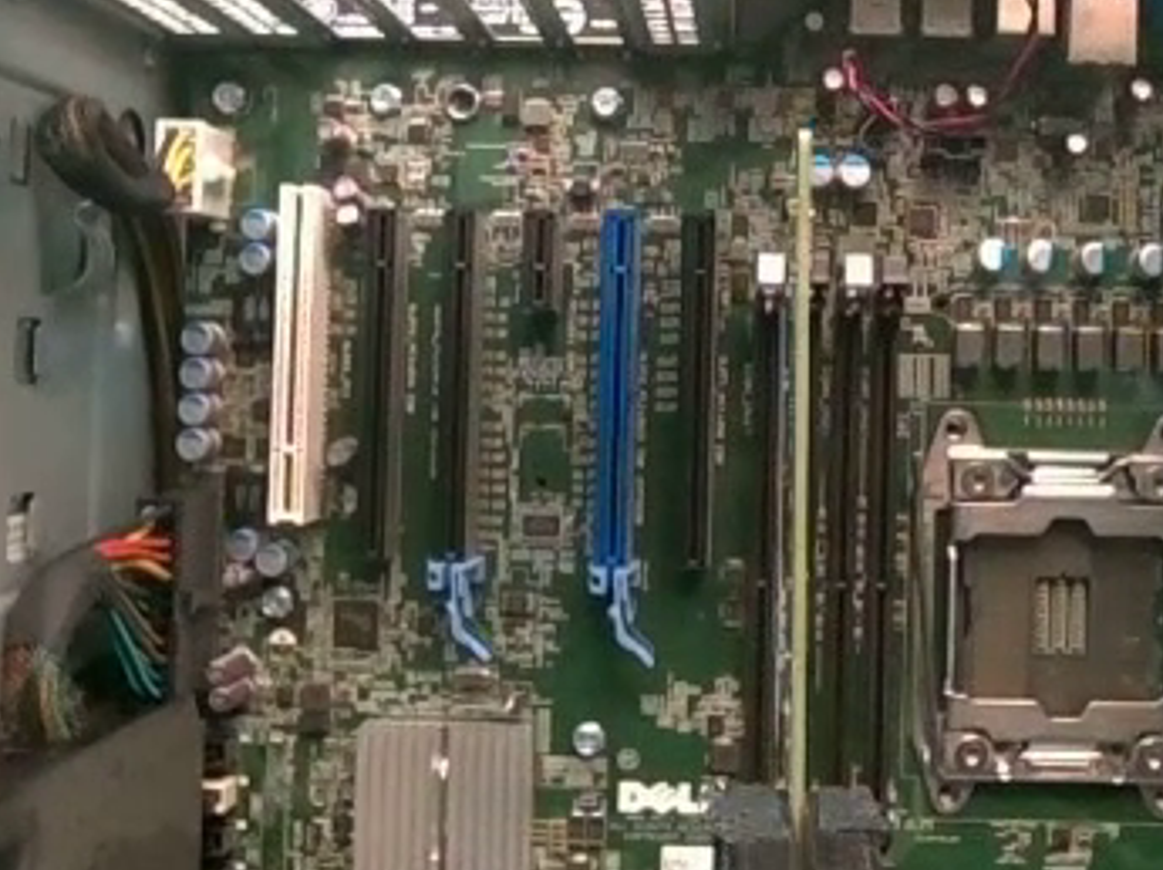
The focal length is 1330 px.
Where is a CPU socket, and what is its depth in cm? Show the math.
Pixel: (1066, 625)
Opposite edges: (1061, 779), (1067, 452)
Span in the image = sqrt((1067 - 1061)^2 + (779 - 452)^2) = 327 px
True span: about 8.3 cm
Depth = focal length * true span / span in the image = 1330 * 8.3 / 327 = 33.8 cm
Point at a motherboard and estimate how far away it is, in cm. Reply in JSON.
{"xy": [686, 429], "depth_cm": 34.5}
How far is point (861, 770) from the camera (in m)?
0.341
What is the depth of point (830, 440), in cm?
34.6
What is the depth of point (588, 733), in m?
0.343
